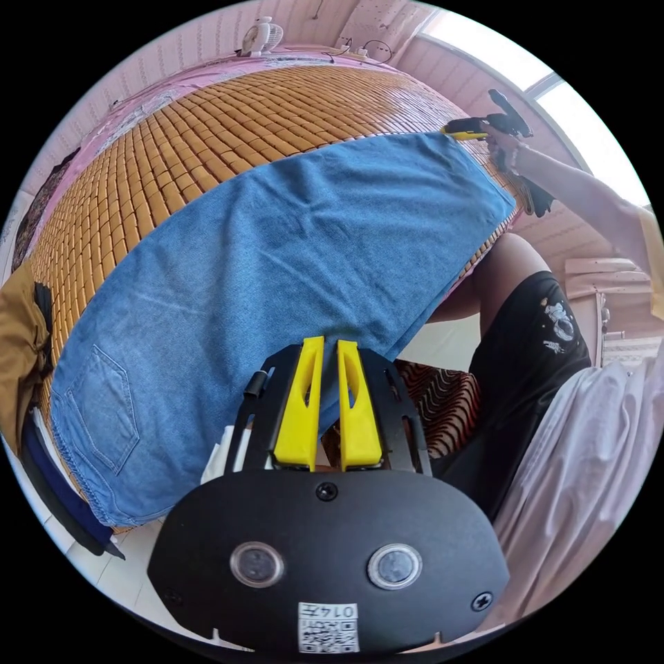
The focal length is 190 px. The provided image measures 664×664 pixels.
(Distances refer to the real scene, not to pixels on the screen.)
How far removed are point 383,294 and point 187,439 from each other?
0.821 feet

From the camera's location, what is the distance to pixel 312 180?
0.576ft

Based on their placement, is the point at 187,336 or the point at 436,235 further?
the point at 436,235

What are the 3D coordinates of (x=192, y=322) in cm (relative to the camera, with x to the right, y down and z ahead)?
(-13.4, -1.5, 15.5)

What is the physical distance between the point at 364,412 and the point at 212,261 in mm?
188

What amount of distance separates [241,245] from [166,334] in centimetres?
11.5

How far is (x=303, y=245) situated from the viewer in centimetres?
17.8

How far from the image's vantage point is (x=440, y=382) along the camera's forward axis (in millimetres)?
311

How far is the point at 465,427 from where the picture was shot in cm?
24.1

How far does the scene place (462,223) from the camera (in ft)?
0.765

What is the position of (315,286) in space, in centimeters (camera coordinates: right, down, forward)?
(-1.7, -4.9, 17.5)

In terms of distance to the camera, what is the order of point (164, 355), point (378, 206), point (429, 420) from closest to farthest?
1. point (164, 355)
2. point (378, 206)
3. point (429, 420)

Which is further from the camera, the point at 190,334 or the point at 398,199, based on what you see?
the point at 398,199

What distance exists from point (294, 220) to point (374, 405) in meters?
0.186

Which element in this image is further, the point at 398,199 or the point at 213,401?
the point at 398,199

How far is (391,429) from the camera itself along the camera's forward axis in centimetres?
6.9

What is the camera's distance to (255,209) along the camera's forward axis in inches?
6.64

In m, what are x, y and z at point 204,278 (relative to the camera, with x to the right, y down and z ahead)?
(-0.124, -0.058, 0.157)

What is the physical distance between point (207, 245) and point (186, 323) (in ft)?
0.264

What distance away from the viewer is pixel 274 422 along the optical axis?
0.231ft

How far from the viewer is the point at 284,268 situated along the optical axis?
173 millimetres

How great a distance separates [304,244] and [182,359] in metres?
0.163

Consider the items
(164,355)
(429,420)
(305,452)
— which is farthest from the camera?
(429,420)
